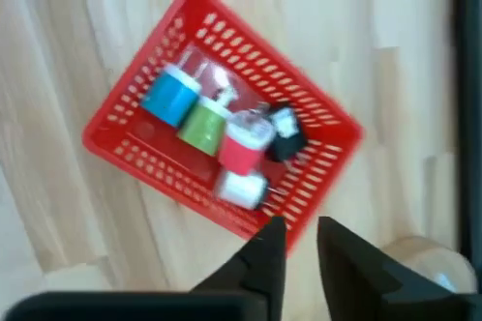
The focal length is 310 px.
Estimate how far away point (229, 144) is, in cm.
21.4
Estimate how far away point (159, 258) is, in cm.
25.1
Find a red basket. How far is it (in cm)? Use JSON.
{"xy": [129, 136], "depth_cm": 22.1}
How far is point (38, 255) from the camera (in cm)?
22.0
